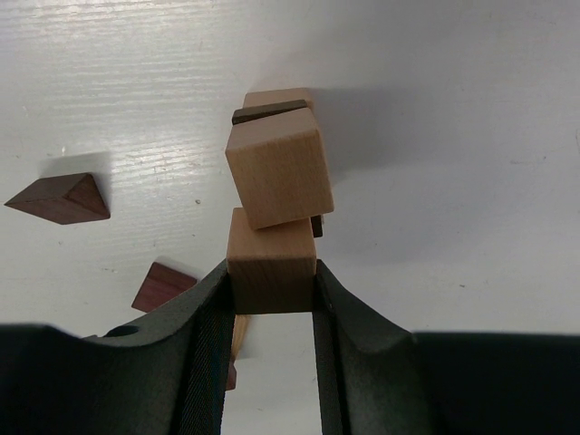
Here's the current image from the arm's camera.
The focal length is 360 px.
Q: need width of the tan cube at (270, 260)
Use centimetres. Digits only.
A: 3.0
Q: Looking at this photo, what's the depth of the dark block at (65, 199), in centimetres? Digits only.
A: 16.5
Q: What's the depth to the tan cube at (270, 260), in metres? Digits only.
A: 0.118
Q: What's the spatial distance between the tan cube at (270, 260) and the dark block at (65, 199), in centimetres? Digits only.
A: 11.1
